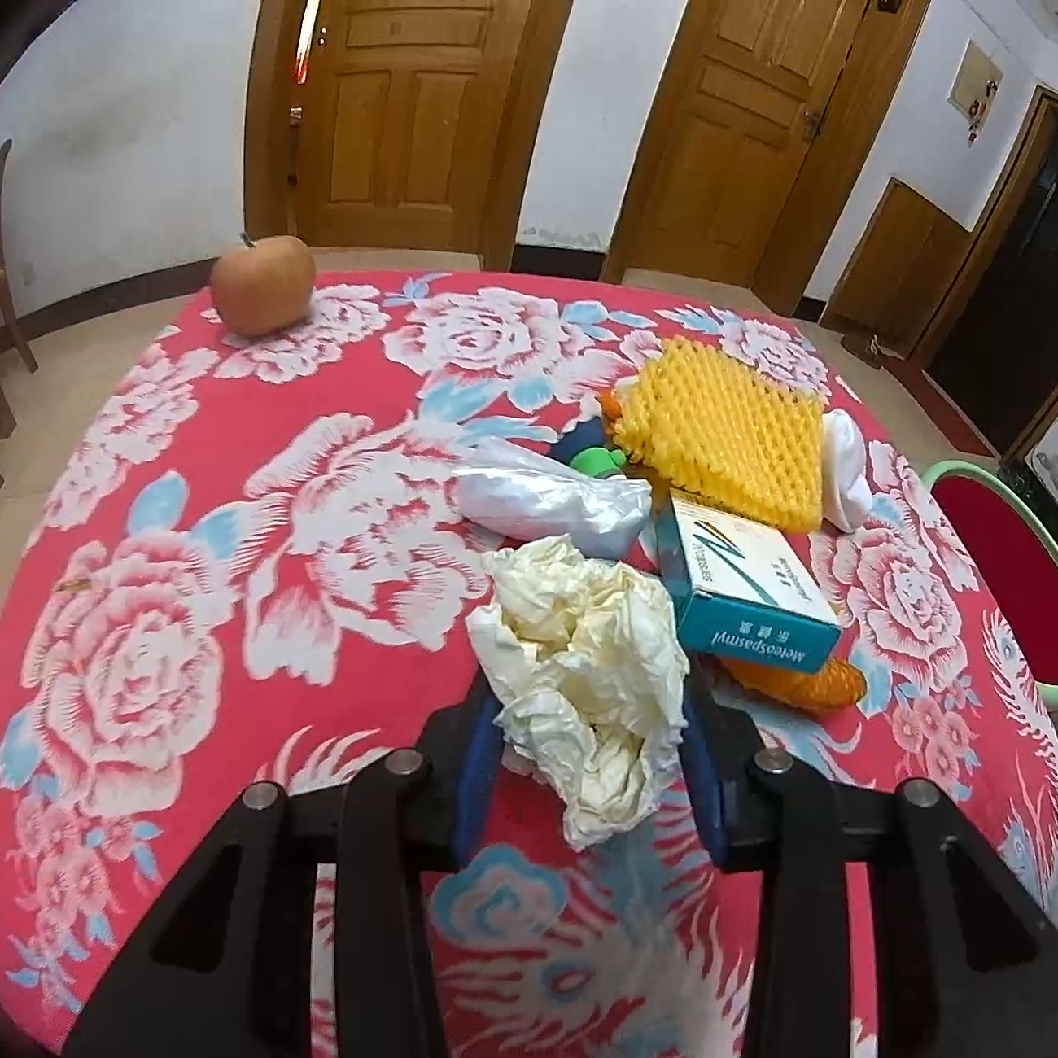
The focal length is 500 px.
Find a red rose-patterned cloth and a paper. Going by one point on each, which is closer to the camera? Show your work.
Red rose-patterned cloth: pixel (247, 582), depth ≈ 15.1 cm
Paper: pixel (582, 659), depth ≈ 9.6 cm
Depths: 9.6 < 15.1
Closer: paper
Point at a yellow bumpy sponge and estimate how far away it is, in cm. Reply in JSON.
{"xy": [731, 435], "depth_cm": 19.8}
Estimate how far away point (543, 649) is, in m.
0.102
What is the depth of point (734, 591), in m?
0.134
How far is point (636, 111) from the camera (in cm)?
121.9
